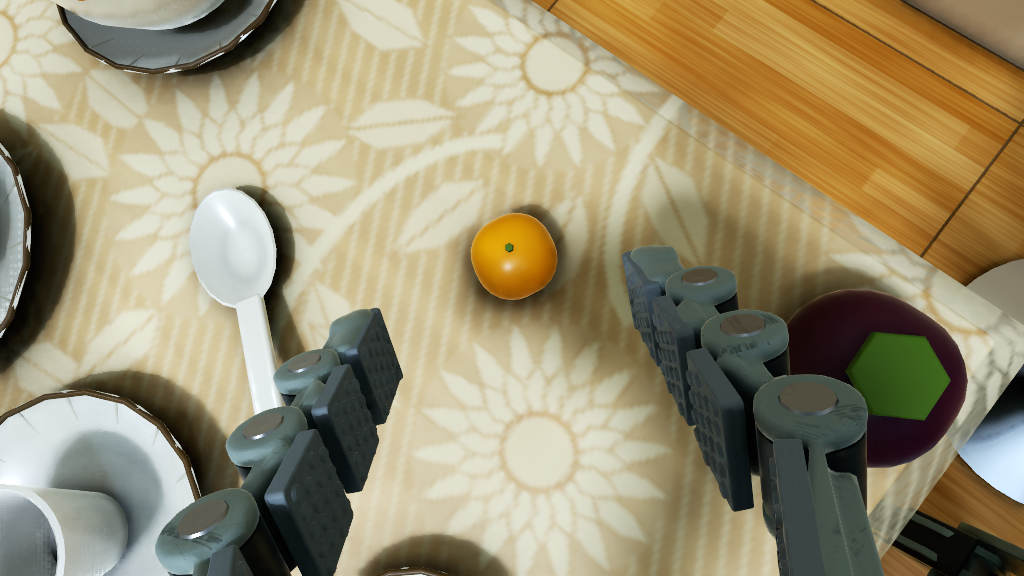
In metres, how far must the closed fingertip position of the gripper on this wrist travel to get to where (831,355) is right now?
0.11

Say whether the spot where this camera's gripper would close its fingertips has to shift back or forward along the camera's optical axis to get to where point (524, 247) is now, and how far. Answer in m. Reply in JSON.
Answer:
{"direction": "forward", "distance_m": 0.075}

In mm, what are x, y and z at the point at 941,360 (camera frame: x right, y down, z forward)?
(131, 22, 184)

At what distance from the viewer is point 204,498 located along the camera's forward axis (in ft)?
0.33

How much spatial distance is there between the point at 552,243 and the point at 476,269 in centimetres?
3.1

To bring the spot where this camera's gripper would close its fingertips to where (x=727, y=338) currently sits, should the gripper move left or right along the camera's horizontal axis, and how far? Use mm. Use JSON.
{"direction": "right", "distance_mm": 39}

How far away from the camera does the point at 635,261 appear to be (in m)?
0.15

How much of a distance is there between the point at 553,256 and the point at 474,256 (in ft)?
0.10

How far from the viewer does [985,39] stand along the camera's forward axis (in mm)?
965

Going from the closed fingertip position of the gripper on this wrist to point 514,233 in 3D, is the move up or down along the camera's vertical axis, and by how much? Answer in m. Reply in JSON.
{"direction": "up", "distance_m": 0.035}

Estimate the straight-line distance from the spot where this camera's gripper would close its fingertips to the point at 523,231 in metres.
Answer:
0.09

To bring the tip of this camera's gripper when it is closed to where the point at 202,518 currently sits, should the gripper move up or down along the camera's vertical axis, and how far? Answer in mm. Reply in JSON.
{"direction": "down", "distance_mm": 22}

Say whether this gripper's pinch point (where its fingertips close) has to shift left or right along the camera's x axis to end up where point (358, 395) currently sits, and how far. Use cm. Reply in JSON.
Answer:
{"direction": "left", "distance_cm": 3.4}

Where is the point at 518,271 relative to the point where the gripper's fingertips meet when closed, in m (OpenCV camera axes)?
(0.003, -0.020, 0.075)

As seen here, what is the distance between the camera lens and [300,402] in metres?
0.12

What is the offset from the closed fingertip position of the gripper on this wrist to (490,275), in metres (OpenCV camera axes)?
(-0.007, -0.019, 0.078)

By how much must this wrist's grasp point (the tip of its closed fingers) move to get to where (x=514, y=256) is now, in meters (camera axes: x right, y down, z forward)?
(0.002, -0.026, 0.074)

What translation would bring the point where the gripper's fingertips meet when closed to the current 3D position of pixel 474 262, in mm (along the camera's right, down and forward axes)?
(-14, -24, 84)

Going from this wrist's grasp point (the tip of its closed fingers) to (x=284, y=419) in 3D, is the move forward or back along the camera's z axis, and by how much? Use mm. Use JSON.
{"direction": "back", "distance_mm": 32}

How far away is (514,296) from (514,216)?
31 mm
